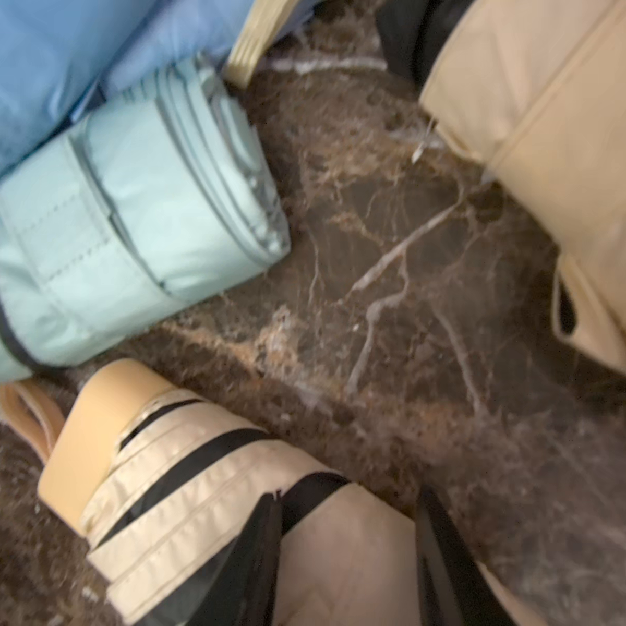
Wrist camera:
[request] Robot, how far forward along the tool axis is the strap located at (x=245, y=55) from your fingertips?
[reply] Something like 7.4 cm.
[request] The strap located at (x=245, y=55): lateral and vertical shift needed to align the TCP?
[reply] Shift it 3.2 cm to the left and 10.7 cm up.
